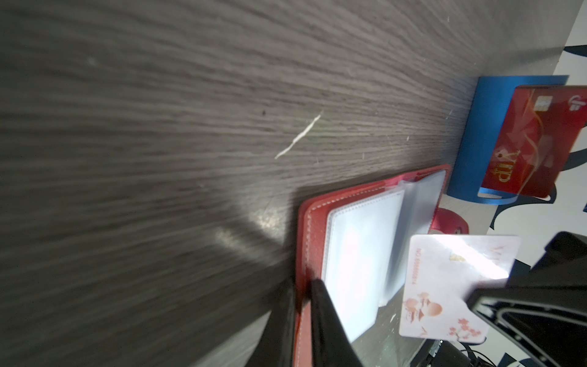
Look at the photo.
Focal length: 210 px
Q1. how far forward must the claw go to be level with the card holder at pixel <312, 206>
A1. ~0.8cm

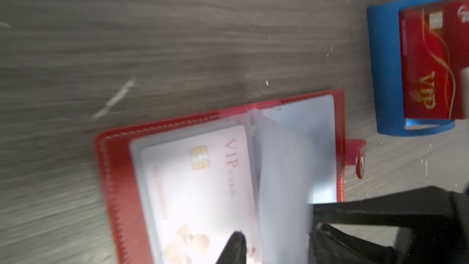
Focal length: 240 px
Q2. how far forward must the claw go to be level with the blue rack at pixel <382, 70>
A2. ~13.2cm

